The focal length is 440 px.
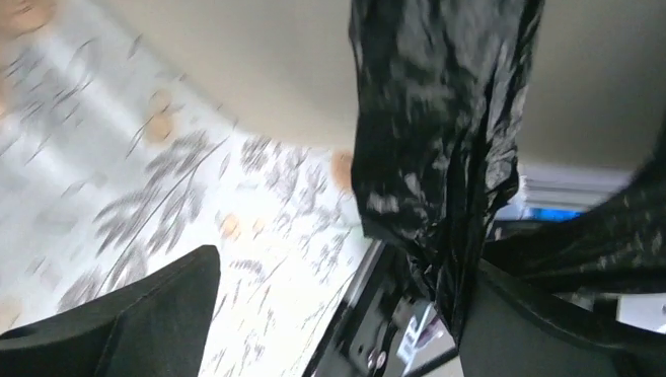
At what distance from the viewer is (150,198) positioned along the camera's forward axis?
18.5 centimetres

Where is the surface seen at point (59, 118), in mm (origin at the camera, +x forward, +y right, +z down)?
(156, -98, -25)

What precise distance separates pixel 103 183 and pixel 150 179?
0.76 inches

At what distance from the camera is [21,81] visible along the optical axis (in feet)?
0.481

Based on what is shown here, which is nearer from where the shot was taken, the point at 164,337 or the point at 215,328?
the point at 164,337

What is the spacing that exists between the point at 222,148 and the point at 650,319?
282 millimetres

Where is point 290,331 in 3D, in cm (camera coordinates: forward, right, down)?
(26.2, -2.6, 8.7)

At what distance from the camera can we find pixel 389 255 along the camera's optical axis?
0.337 m

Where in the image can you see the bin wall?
[263,39]

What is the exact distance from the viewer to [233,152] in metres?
0.219

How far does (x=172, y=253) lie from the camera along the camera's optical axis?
196 millimetres

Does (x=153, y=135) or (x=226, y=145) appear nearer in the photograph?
(x=153, y=135)

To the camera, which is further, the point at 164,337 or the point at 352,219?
the point at 352,219

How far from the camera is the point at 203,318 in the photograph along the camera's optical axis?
0.132 m

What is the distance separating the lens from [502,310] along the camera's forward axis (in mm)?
97

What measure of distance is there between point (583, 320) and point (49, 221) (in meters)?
0.167

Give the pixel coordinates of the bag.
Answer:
(439,99)

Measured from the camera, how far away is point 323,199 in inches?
10.97

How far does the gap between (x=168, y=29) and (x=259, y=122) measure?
0.198ft
